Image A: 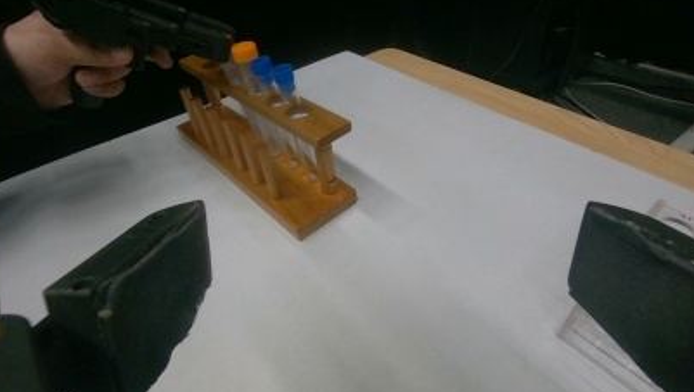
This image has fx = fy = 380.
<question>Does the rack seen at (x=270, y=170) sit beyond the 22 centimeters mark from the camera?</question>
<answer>yes</answer>
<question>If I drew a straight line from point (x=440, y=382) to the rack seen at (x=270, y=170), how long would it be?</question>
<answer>about 20.2 centimeters</answer>
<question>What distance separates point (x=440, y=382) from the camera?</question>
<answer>about 22.6 centimeters</answer>
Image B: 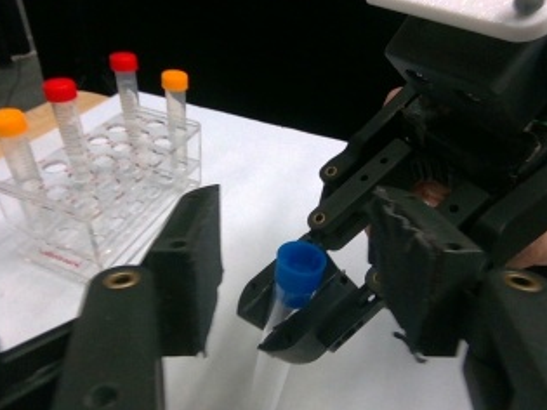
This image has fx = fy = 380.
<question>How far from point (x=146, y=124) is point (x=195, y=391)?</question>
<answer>about 23.2 centimeters</answer>
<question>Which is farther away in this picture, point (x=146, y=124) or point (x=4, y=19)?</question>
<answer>point (x=4, y=19)</answer>
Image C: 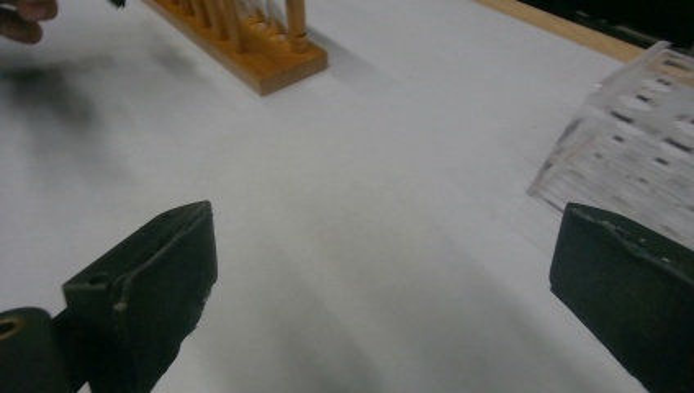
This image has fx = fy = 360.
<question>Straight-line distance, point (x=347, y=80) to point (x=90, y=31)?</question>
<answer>about 25.4 centimeters</answer>
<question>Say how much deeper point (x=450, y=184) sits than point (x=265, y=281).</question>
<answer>about 4.6 centimeters</answer>
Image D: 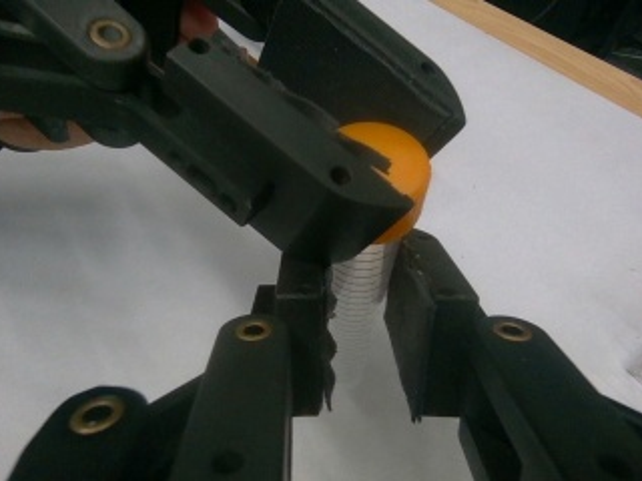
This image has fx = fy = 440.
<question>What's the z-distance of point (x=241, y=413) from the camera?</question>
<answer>about 5.4 centimeters</answer>
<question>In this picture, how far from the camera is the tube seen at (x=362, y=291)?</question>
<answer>about 9.5 centimeters</answer>
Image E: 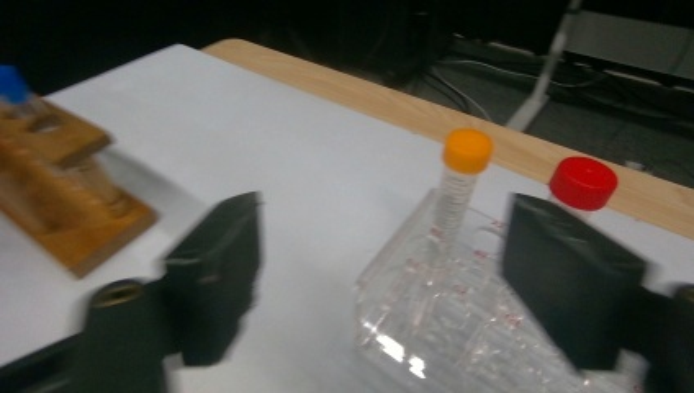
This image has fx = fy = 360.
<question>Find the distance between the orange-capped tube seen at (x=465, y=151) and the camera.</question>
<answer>about 15.5 centimeters</answer>
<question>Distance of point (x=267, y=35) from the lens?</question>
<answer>about 150.2 centimeters</answer>
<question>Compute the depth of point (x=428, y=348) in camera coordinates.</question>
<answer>about 20.8 centimeters</answer>
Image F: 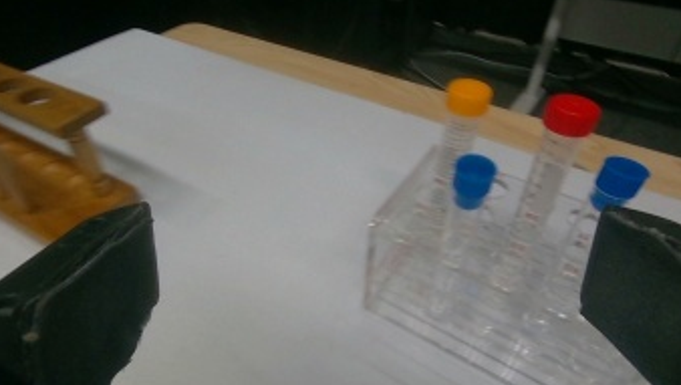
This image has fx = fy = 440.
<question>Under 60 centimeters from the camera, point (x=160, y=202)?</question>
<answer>yes</answer>
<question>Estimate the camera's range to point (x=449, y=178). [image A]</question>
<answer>about 36.4 centimeters</answer>
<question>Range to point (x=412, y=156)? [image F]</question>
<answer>about 37.6 centimeters</answer>
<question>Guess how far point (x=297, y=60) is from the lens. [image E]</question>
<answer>about 54.1 centimeters</answer>
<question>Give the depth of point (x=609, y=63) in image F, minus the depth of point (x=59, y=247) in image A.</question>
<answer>153.4 centimeters</answer>
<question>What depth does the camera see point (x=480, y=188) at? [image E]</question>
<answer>about 30.9 centimeters</answer>
